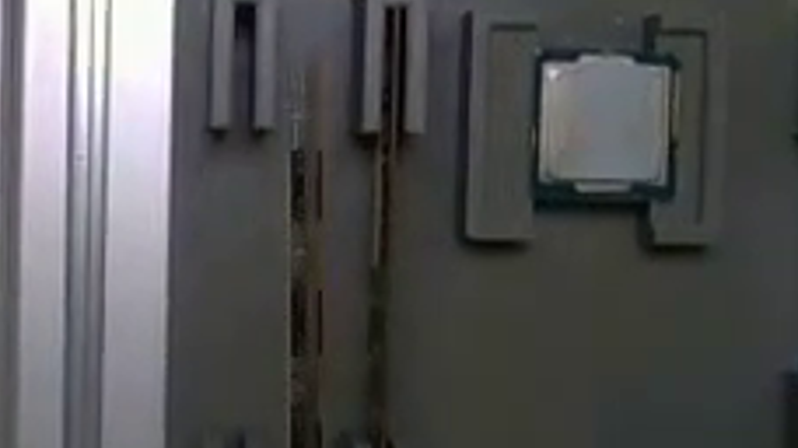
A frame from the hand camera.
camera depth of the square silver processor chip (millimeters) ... 336
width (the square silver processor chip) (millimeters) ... 33
